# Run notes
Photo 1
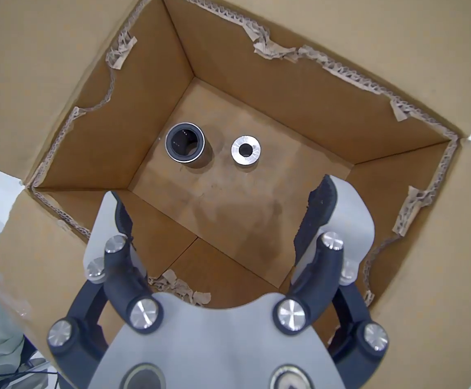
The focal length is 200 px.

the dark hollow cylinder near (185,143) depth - 27.0 cm
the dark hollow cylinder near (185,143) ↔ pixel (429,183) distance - 26.4 cm
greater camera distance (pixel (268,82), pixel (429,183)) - pixel (268,82)
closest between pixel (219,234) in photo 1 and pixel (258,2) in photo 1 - pixel (258,2) in photo 1
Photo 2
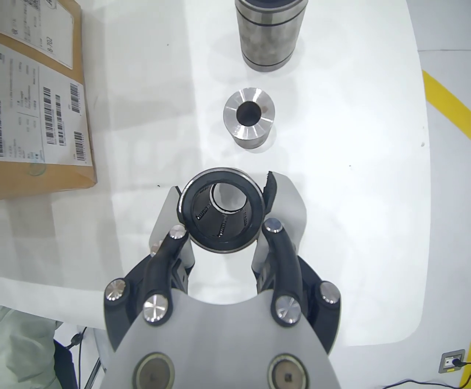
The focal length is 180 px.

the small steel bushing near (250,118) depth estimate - 12.8 cm
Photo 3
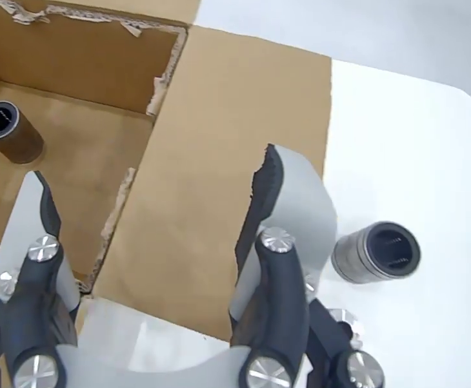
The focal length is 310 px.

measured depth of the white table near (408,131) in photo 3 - 43.5 cm
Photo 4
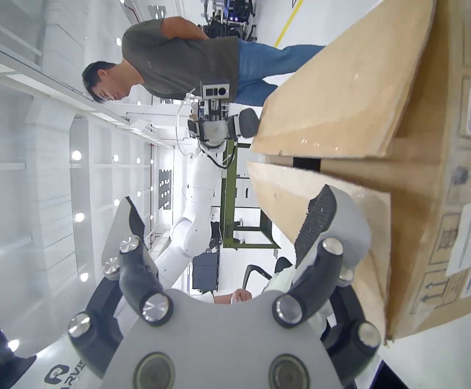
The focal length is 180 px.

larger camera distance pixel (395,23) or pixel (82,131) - pixel (82,131)
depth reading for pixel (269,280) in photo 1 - 30.1 cm
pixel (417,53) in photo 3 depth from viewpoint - 136.5 cm
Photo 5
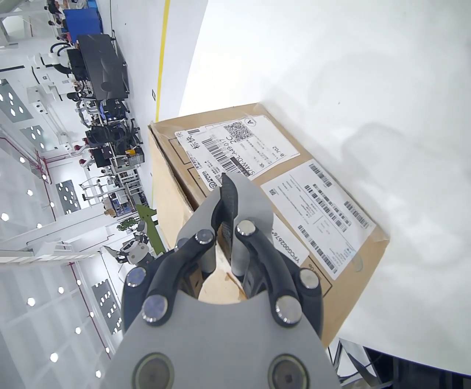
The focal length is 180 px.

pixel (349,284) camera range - 14.5 cm
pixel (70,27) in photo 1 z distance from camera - 13.4 cm
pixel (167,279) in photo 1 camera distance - 16.8 cm
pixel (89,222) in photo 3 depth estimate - 33.4 cm
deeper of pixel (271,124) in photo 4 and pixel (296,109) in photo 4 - pixel (271,124) in photo 4
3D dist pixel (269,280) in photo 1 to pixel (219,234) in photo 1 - 10.2 cm
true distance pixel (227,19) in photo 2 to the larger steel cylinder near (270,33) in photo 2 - 8.8 cm
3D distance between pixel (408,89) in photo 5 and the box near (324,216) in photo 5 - 12.7 cm
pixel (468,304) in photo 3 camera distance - 37.1 cm
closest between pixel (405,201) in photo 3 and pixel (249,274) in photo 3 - pixel (249,274) in photo 3
